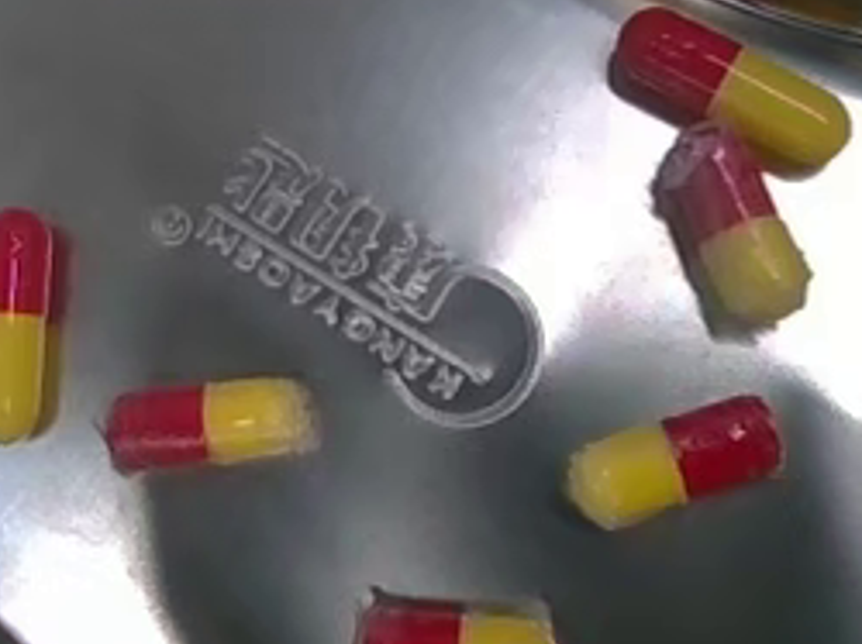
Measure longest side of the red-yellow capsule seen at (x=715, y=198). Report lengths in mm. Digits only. 18
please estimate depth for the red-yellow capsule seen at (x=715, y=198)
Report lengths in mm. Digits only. 122
